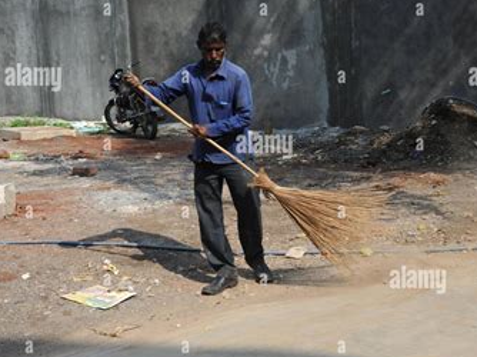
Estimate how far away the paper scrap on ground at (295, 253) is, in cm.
588.3
